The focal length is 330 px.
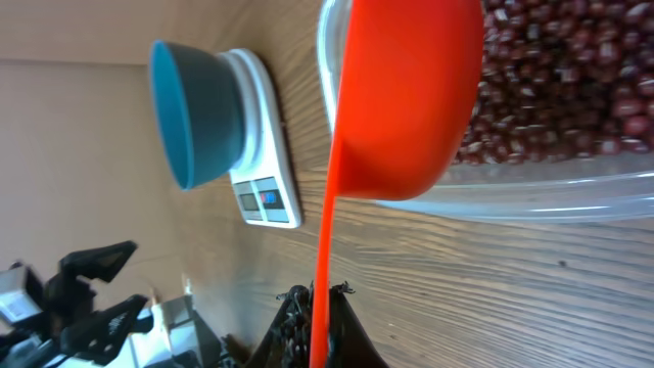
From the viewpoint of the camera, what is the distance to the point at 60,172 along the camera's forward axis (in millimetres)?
917

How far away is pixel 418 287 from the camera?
248mm

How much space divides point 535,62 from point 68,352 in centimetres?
47.6

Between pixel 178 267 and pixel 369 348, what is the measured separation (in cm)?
121.8

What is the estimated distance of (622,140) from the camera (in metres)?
0.106

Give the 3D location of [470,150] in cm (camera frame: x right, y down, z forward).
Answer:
(7.1, -1.5, 16.1)

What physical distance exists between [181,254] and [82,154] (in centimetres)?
42.0

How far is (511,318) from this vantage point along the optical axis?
0.191 meters

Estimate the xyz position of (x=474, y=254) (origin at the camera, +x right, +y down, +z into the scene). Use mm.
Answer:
(93, 44, 204)

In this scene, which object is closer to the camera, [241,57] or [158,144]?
[241,57]

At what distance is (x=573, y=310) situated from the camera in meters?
0.164

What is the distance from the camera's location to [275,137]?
35.6 cm

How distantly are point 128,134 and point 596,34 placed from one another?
1.134 m

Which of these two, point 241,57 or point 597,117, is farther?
point 241,57

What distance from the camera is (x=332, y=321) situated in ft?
0.232

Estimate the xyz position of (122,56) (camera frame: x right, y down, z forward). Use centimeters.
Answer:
(-55.1, -34.3, 89.6)

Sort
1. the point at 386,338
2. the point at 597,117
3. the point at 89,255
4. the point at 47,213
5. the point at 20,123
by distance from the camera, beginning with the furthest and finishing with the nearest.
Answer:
the point at 47,213, the point at 20,123, the point at 89,255, the point at 386,338, the point at 597,117

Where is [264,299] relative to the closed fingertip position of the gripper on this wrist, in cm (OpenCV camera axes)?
(-9.6, 15.1, 43.4)

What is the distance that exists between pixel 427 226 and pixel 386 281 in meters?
0.073

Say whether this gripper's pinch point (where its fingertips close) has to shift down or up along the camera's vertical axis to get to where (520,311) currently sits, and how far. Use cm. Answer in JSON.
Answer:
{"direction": "down", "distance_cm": 3.8}

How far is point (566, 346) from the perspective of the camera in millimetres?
169

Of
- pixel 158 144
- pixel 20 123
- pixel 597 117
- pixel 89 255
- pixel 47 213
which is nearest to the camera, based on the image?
pixel 597 117

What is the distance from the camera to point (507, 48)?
0.140m

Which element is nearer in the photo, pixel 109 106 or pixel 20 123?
pixel 20 123

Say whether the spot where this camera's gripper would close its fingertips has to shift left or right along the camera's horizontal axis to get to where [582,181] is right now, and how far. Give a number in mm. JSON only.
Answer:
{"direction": "right", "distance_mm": 101}

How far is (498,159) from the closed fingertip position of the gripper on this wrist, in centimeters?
10.7

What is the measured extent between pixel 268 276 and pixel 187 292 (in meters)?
0.789
